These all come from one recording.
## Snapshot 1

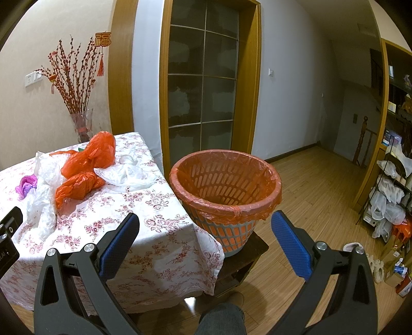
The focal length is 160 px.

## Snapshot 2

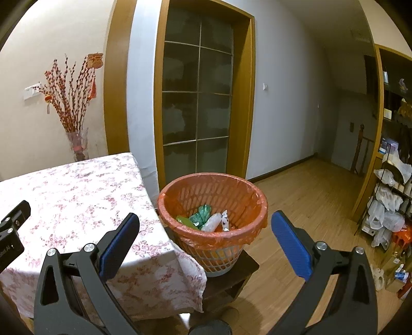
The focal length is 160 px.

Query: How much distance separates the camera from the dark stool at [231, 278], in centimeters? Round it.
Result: 44 centimetres.
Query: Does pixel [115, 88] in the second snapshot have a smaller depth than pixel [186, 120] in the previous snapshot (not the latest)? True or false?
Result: True.
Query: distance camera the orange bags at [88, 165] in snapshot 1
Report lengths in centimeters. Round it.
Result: 30 centimetres.
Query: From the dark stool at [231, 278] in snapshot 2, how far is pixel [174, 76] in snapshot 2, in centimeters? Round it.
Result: 153 centimetres.
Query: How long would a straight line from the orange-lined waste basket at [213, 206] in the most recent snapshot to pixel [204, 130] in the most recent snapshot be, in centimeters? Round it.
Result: 126 centimetres.
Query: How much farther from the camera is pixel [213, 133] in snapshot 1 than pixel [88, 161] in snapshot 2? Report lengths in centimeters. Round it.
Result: 122 centimetres.
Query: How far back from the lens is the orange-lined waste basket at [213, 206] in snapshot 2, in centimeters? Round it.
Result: 56 centimetres.
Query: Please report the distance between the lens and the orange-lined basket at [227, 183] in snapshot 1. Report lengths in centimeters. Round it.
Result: 56 centimetres.
